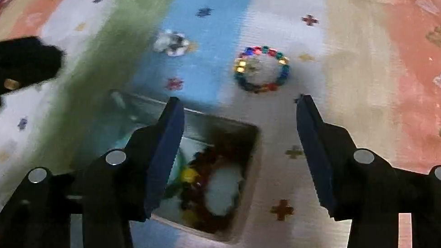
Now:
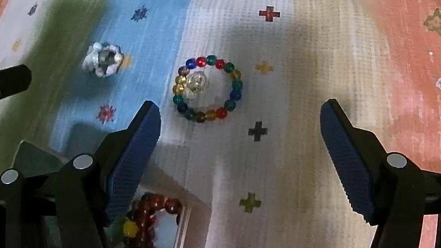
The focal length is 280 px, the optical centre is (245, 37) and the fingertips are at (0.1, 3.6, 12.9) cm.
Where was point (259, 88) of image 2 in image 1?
[301, 71]
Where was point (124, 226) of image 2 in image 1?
[183, 173]
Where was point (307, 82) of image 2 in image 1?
[338, 70]
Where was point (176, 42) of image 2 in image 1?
[236, 35]
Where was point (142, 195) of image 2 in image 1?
[204, 148]
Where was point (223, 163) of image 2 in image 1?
[273, 123]
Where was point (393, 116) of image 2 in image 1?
[400, 100]
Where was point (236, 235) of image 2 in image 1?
[282, 176]
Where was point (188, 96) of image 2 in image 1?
[247, 74]
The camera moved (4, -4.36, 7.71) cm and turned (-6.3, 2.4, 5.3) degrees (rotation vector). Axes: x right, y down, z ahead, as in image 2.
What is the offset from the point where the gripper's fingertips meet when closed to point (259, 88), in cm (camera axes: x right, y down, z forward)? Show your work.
Same point in image 1: (301, 71)
Lens distortion: small
Without the rotation = (301, 71) rotated by (6.3, -2.4, -5.3) degrees = (290, 35)
Parallax in y = 35 - 88 = -53 px
Pixels from centre = 35 - 37 = -2 px
Depth = (focal length * move down - pixels from centre * move ahead) / parallax = (280 * (-4.36) - (-2) * 7.71) / (-53) = (-1220.8 - (-15.42)) / (-53) = -1205.38 / (-53) = 22.7 cm
Right of the camera = (x - centre x) * depth / focal length = (259 - 245) * 22.7 / 280 = 1.1 cm
Down from the camera = (y - centre y) * depth / focal length = (88 - 37) * 22.7 / 280 = 4.1 cm
From the fingertips = (right, down, depth) - fingertips = (1.1, 4.1, 22.7) - (0.1, 3.6, 12.9) = (1.0, 0.5, 9.8) cm
Is that point where the fingertips would close? no
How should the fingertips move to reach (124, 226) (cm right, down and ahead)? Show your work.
Same point in image 1: (183, 173)
Lens distortion: too large to triangulate
Estimated depth ~ 16.8 cm
Right of the camera ~ -9.5 cm
Down from the camera ~ 14.9 cm
From the fingertips = (right, down, depth) - fingertips = (-9.5, 14.9, 16.8) - (0.1, 3.6, 12.9) = (-9.6, 11.3, 3.9) cm
Is that point where the fingertips would close? no
